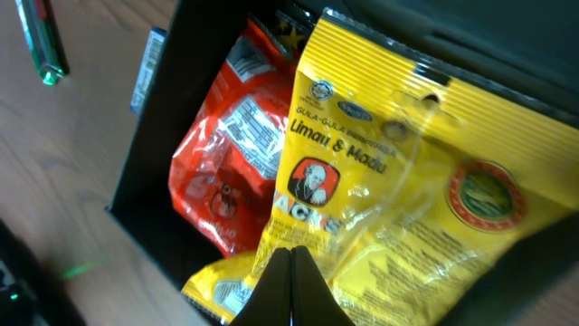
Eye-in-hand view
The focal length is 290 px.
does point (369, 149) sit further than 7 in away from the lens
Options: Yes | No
No

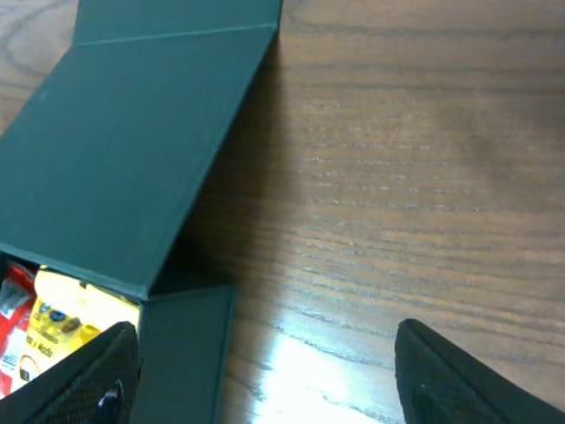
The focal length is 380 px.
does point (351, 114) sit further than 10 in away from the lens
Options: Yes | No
No

